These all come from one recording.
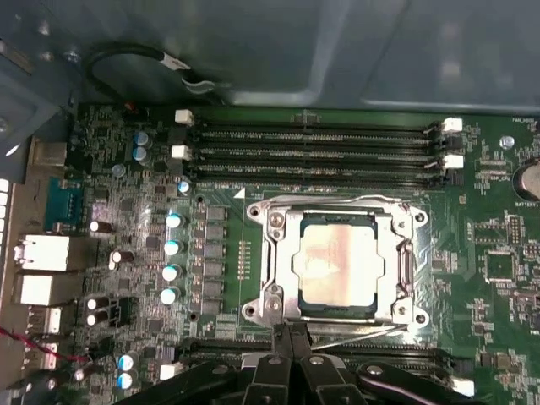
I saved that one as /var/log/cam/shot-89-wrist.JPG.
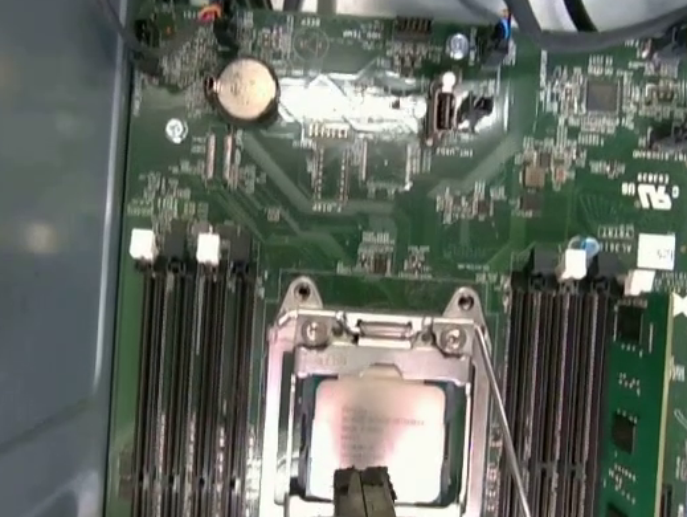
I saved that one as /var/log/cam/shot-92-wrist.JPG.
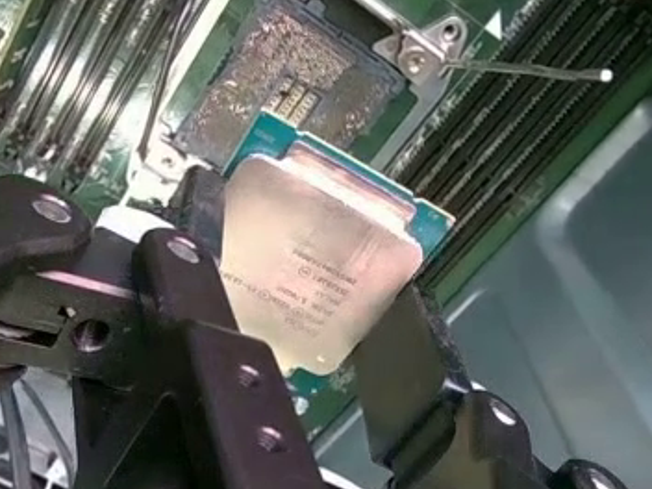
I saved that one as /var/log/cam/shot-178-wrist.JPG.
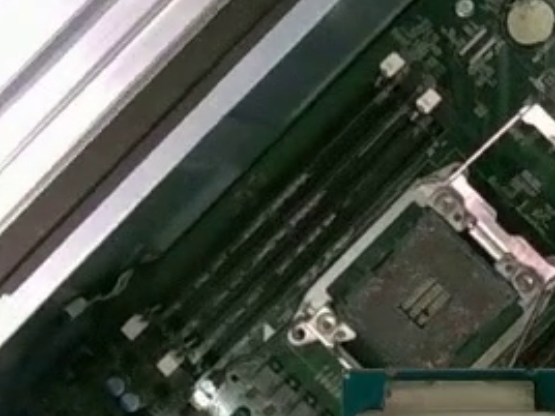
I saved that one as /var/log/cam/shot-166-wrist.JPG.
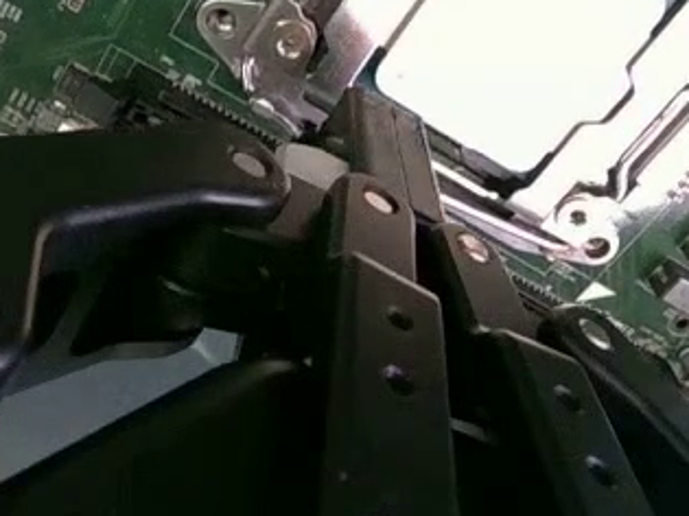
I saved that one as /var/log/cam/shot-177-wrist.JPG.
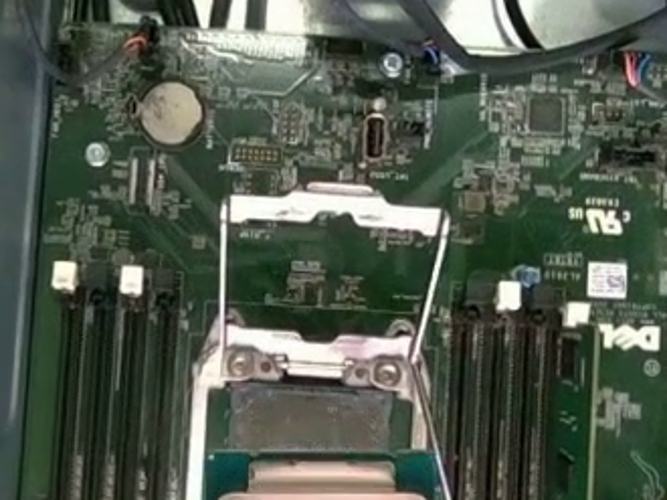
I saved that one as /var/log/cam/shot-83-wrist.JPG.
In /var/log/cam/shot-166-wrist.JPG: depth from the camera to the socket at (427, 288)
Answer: Looks like 13.3 inches.
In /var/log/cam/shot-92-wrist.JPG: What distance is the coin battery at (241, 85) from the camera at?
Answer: It's about 6.9 inches away.
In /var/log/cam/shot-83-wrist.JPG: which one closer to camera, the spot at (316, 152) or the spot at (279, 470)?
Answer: Should be the spot at (279, 470).
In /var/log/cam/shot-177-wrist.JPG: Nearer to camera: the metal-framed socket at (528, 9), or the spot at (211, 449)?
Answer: The spot at (211, 449) is closer to the camera.
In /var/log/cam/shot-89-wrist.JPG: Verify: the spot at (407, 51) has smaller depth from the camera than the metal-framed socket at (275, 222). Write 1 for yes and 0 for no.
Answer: 1
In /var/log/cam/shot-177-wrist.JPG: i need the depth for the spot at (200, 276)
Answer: I'd say 4.2 inches.
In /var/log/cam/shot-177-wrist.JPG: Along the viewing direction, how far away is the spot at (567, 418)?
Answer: That's 3.6 inches.
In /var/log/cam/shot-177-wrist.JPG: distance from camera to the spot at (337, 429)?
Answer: Estimated at 2.9 inches.
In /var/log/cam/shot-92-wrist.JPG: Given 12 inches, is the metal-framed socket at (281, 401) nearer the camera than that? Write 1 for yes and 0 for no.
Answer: 1
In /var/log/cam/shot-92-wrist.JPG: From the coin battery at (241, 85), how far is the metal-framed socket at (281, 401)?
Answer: Around 4.2 inches, point to point.
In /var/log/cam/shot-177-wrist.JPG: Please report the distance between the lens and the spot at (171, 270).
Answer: Approximately 4.1 inches.
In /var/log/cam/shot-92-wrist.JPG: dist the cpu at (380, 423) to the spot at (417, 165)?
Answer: It comes to 3.4 inches.
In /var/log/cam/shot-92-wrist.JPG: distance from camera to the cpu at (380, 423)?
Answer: About 6.7 inches.
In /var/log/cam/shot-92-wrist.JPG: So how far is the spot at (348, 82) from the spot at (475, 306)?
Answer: approx 3.5 inches
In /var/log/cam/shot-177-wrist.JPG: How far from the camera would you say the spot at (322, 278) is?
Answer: Around 3.9 inches.
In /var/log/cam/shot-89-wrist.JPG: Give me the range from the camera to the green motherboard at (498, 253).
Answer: The camera is 7.4 inches from the green motherboard at (498, 253).
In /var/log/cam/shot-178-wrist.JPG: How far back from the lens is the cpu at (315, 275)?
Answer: Somewhere near 5.9 inches.
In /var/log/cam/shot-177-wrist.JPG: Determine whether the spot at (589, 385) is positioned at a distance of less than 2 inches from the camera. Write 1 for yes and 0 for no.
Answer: 0
